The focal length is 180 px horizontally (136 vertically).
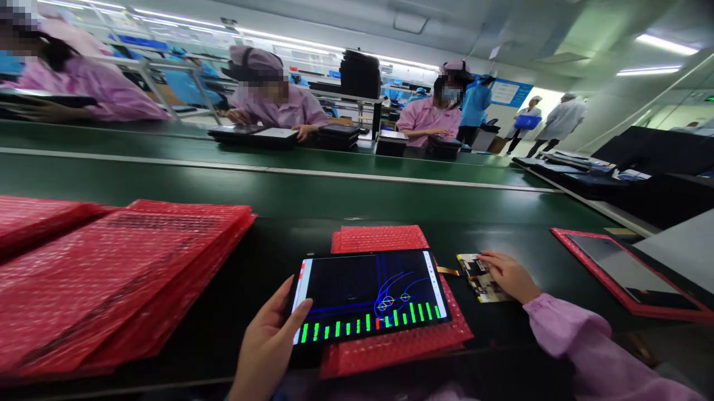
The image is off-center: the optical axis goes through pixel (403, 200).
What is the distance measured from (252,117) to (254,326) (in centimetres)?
153.4

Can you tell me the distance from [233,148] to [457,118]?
146.9 centimetres

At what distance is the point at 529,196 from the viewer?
98.0cm

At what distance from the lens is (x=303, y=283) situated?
0.278 metres

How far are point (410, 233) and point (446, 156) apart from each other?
2.934 ft

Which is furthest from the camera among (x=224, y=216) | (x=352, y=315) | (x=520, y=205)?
(x=520, y=205)

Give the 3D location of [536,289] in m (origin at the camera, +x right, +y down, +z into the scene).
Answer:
(0.254, 0.226, 0.339)

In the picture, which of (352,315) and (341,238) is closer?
(352,315)

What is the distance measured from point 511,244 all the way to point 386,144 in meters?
1.148

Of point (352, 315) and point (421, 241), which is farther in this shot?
point (421, 241)

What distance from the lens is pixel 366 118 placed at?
3.860 m

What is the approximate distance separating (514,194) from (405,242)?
0.840 m

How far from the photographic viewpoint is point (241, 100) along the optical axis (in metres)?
0.888

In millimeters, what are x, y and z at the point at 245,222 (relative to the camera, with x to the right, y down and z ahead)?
(-331, 62, 372)

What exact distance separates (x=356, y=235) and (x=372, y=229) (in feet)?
0.137

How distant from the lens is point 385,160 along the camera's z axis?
1.036 metres

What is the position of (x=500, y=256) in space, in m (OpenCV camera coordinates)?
(0.224, 0.171, 0.408)

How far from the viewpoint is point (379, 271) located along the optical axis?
31.5 cm

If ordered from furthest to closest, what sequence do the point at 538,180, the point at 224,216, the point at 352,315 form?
the point at 538,180 > the point at 224,216 > the point at 352,315

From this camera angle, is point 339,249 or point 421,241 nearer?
point 339,249

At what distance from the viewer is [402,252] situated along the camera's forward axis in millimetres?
350

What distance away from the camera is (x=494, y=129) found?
4.223 meters

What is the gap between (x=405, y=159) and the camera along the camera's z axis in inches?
41.67
